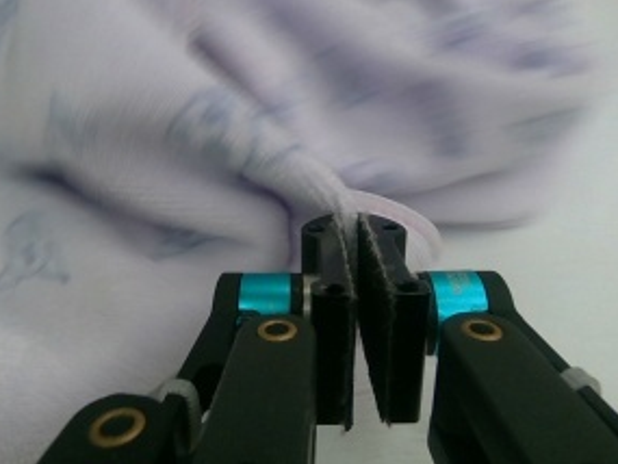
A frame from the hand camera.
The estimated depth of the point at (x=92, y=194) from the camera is 5.1in.
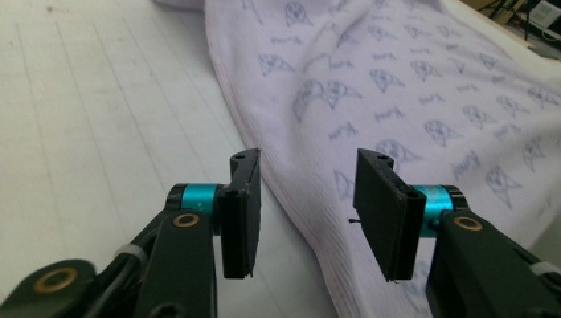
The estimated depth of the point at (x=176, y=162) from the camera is 5.5in.
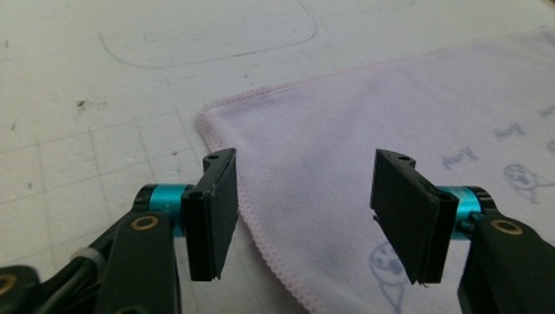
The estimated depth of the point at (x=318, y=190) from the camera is 5.3in.
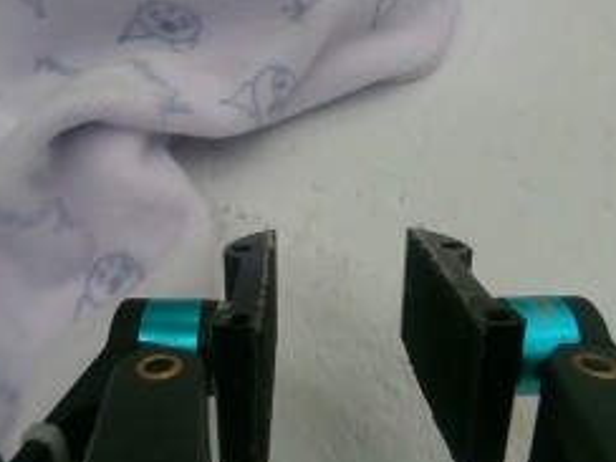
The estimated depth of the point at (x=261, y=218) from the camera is 6.7in.
